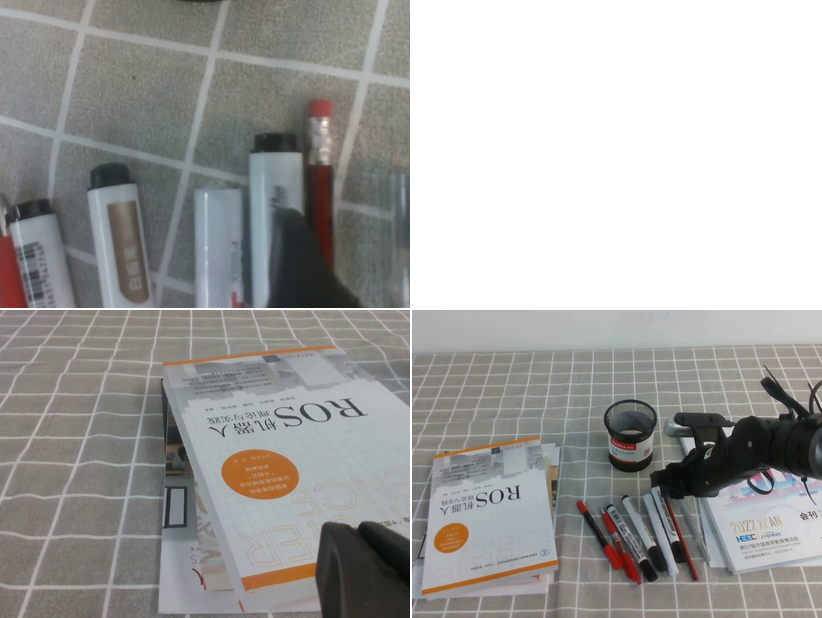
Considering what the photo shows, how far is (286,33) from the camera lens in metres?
0.158

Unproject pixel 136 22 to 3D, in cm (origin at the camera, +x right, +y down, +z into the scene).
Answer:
(-2.4, -4.6, 16.9)

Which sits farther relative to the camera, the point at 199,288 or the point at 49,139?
the point at 49,139

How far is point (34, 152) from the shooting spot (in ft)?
0.576

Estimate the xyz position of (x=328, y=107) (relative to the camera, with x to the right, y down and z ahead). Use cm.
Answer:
(3.8, -1.4, 15.2)

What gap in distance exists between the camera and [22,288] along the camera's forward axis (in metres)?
0.164

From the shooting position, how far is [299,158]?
14.9 centimetres

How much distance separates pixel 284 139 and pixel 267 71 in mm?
25

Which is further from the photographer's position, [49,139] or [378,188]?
[49,139]

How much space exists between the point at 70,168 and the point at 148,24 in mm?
59

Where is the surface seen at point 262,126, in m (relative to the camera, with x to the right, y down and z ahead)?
(0.019, -0.009, 0.158)

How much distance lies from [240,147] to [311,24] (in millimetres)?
45

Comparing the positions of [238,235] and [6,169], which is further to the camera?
[6,169]

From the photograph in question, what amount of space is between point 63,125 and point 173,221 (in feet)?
0.178

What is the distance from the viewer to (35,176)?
0.574 feet

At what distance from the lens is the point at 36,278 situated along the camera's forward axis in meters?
0.160

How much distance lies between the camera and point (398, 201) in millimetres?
148

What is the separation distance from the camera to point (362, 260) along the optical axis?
88 millimetres

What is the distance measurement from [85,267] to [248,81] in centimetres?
8.6

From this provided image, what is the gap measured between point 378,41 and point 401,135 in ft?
0.097

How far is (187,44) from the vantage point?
16.4 centimetres
